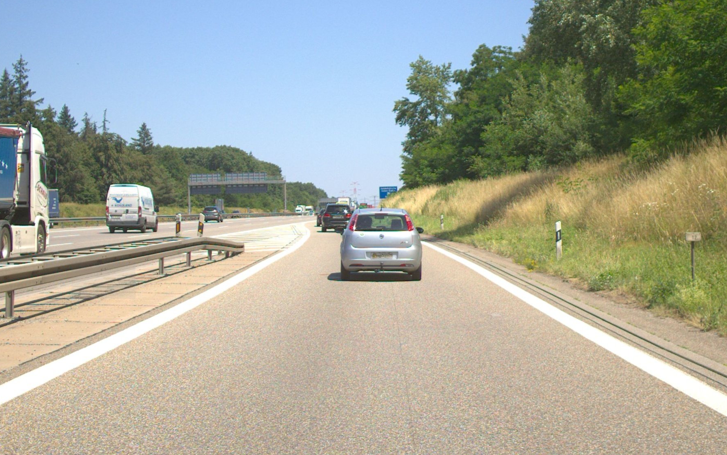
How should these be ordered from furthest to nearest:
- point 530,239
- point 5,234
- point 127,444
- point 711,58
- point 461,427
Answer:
point 530,239, point 711,58, point 5,234, point 461,427, point 127,444

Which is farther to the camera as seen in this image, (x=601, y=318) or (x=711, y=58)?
(x=711, y=58)

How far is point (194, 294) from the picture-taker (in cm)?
2336

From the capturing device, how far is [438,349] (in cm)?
1474

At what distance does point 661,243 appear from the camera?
28065 mm

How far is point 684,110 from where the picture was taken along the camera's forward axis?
39.7 metres

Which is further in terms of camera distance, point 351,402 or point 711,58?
point 711,58

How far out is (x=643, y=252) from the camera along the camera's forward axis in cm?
2819

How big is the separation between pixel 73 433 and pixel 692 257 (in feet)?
53.1

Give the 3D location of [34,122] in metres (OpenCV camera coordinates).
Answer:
(-8.76, -2.77, 37.19)

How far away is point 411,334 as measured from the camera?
54.6 feet

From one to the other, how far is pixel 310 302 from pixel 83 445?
12870 mm

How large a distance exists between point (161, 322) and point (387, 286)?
8.56 meters

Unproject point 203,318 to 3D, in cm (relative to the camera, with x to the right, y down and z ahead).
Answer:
(-215, 121, 1873)

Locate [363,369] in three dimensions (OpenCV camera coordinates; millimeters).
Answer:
(-2, 1320, 13107)

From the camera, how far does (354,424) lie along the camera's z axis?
31.9 ft

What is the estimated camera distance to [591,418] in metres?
10.1

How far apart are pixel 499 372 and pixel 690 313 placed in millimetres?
6544

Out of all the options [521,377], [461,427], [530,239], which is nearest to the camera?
[461,427]

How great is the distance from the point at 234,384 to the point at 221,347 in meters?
3.01

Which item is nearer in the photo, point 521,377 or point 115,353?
point 521,377

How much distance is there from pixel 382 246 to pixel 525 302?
18.0ft

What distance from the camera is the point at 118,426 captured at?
31.0 feet
